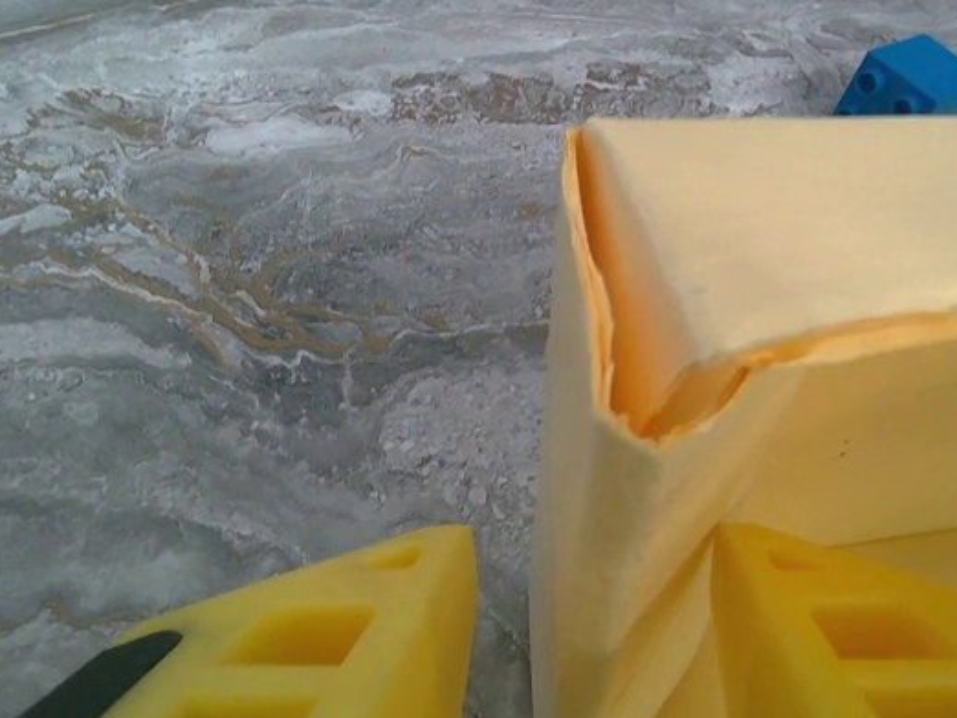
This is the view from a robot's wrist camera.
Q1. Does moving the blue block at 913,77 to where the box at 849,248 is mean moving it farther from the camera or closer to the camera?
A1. closer

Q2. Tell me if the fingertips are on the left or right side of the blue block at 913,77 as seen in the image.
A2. left

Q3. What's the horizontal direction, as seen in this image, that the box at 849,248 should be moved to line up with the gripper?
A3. left

